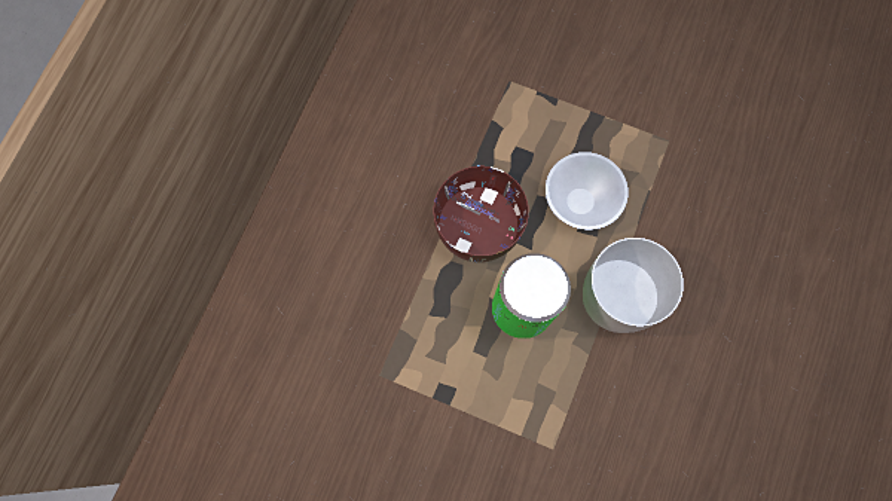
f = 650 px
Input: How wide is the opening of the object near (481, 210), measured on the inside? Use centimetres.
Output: 10.9
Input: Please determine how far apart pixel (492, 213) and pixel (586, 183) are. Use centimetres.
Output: 12.2
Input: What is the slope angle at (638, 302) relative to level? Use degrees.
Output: 0
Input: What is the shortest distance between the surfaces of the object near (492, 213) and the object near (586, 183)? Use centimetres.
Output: 2.6
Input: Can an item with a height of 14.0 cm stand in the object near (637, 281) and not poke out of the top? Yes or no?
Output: No.
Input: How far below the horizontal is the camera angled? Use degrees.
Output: 73
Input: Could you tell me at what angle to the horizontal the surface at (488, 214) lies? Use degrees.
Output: 0
